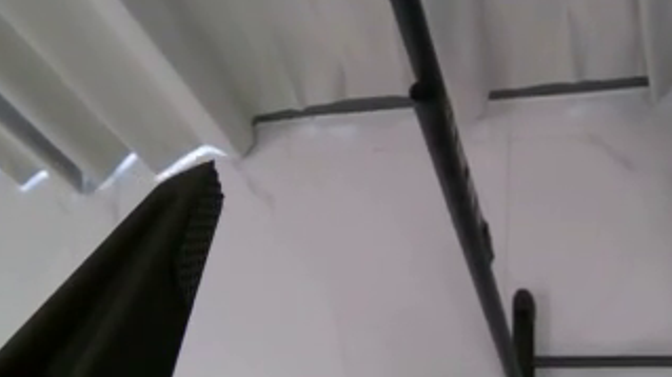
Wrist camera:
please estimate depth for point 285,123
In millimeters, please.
1626 mm

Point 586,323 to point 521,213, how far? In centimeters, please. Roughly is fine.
26 cm

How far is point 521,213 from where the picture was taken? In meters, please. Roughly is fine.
1.29 m

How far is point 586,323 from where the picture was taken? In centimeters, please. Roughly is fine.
112 cm

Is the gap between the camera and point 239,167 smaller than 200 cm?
Yes

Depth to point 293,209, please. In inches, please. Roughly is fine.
58 in

